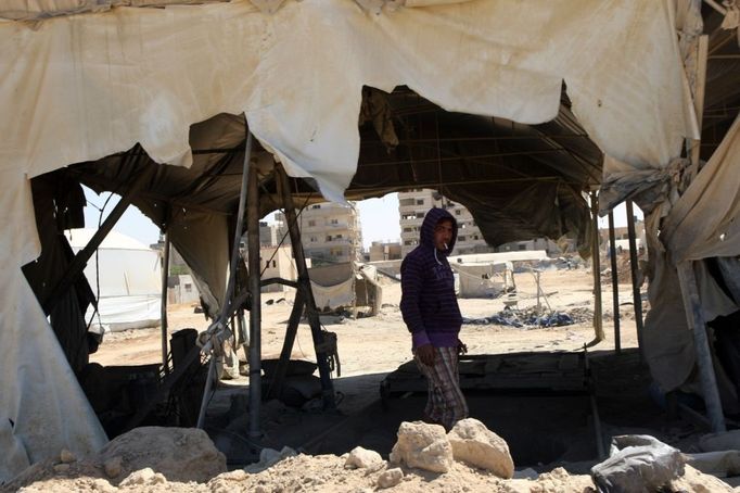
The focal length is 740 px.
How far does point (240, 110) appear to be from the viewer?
16.5ft

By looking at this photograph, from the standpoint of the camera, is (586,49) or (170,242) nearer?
(586,49)

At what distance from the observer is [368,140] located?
969 centimetres

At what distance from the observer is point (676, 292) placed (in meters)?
5.32

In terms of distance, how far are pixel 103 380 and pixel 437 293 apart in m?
3.76

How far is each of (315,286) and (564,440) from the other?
17494mm

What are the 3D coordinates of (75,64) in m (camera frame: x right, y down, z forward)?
(-2.05, -1.26, 5.16)

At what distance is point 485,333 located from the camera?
17.1m

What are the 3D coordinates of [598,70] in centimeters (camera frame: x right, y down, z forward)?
(145, -112, 471)

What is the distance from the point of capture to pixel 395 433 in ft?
21.0

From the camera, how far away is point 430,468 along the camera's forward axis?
3436mm

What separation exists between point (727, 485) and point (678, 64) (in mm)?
2564

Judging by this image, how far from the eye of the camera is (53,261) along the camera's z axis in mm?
7402

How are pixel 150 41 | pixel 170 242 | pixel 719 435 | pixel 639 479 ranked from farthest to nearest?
pixel 170 242 → pixel 150 41 → pixel 719 435 → pixel 639 479

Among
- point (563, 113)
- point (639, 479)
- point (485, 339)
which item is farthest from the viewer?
point (485, 339)

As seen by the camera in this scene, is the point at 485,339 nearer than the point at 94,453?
No

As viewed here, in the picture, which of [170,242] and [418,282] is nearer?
[418,282]

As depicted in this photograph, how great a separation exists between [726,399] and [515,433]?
172 centimetres

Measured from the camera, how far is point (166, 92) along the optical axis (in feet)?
16.7

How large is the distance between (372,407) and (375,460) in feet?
11.5

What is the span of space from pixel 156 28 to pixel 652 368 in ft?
13.9

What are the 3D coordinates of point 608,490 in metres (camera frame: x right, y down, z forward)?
(1.03, 1.05, 3.21)

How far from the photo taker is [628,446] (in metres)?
3.72
